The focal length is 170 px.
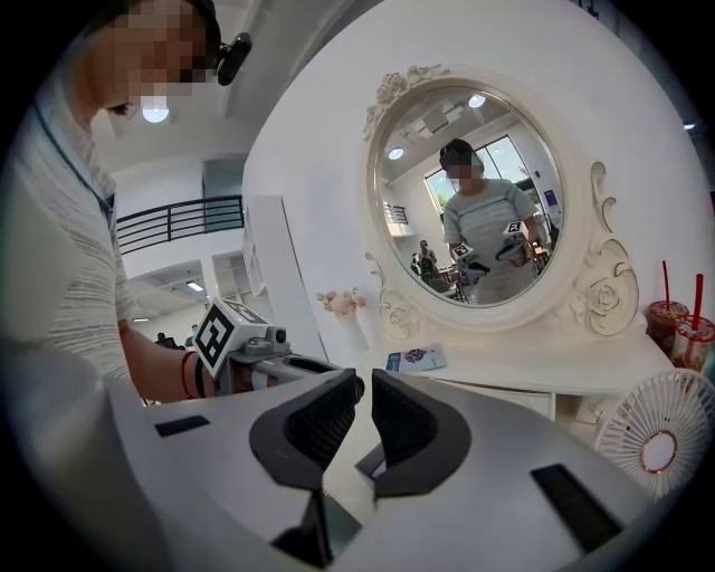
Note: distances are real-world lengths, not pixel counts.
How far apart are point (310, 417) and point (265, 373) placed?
0.342 ft

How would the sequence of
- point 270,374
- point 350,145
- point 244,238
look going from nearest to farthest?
point 270,374
point 350,145
point 244,238

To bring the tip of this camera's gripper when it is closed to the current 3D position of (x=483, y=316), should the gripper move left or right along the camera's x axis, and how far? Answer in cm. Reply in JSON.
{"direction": "right", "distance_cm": 28.6}

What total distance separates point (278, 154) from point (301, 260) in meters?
0.952

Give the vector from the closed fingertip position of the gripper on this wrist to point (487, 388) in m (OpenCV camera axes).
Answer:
(0.245, 0.135, 0.137)

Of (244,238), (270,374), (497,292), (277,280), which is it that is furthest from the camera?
(244,238)

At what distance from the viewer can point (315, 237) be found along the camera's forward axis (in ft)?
2.903

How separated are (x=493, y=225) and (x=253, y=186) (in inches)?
112.01

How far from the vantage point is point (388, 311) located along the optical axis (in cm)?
55.5

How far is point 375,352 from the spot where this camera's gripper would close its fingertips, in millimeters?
501

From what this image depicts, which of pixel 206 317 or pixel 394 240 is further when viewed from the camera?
pixel 394 240

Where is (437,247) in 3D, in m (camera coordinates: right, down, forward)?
(0.204, -0.106, 0.419)

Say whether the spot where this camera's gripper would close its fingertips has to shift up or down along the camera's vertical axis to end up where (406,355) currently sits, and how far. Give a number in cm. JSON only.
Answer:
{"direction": "down", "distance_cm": 14.0}

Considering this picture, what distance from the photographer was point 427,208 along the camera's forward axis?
16.16 inches

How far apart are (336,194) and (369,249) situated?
0.334 metres

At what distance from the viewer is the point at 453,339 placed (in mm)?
408

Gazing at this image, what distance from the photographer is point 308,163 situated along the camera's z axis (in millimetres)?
787

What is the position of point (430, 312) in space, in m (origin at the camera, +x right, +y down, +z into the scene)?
(0.187, 0.066, 0.426)

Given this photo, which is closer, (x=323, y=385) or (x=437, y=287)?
(x=323, y=385)

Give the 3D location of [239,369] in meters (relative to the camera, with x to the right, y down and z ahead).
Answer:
(-0.116, 0.079, 0.133)

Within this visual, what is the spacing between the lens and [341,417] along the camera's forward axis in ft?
0.265

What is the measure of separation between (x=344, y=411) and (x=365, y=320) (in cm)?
59.9

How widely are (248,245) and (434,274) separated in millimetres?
1513

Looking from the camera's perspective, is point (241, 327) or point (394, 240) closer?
point (241, 327)

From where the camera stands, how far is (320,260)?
0.903 metres

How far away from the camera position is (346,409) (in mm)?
88

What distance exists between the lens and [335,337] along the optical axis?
102.8 centimetres
